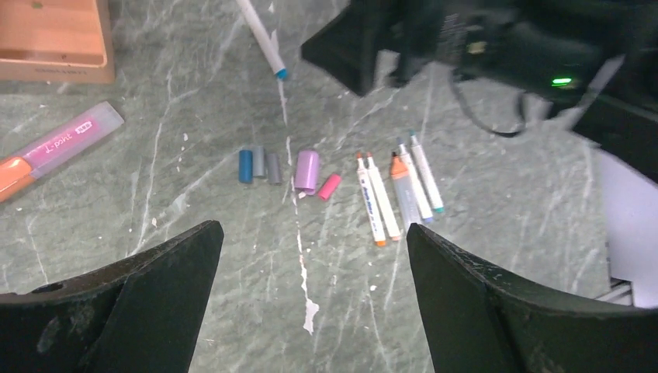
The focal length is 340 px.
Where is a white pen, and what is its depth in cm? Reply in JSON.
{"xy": [373, 171], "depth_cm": 39.4}
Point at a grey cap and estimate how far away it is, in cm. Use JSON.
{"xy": [275, 180], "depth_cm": 34.2}
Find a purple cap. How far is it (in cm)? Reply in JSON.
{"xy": [307, 157], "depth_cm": 34.7}
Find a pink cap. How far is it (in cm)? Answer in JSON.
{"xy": [332, 182], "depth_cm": 36.9}
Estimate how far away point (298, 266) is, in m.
0.359
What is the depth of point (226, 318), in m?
0.326
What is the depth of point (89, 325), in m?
0.067
